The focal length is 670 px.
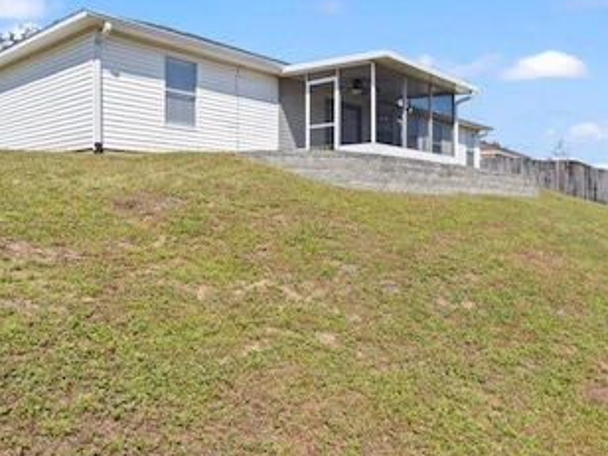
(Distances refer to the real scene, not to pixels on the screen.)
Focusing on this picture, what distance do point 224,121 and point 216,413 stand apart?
38.0ft

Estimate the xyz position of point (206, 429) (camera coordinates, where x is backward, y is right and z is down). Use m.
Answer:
(-3.69, -0.53, 1.08)

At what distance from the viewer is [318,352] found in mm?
4817

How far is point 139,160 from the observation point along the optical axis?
36.6 ft

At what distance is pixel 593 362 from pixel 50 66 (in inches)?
484

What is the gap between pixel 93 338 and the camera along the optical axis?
4.37 meters

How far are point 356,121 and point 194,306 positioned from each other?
1318 cm

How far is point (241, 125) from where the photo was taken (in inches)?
598

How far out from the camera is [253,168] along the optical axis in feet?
35.3

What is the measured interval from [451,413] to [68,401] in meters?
2.32

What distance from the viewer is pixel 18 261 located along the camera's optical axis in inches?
211

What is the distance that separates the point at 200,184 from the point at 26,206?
2.60 metres

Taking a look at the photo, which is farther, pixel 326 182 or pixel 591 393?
pixel 326 182

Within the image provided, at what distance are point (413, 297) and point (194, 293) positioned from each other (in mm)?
2059

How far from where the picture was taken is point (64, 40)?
1347cm

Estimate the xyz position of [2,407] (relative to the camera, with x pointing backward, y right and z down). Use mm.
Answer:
(-3516, -1542, 916)

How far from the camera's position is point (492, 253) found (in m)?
8.19

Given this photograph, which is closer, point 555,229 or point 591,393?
point 591,393

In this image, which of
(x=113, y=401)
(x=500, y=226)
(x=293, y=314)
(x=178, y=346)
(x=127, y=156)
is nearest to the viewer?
(x=113, y=401)

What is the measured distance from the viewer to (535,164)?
2387 cm

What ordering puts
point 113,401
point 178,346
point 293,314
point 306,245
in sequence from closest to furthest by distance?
1. point 113,401
2. point 178,346
3. point 293,314
4. point 306,245

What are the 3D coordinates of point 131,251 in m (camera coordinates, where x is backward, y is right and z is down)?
(-6.11, -1.56, 0.21)

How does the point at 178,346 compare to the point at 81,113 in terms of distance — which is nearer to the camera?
the point at 178,346
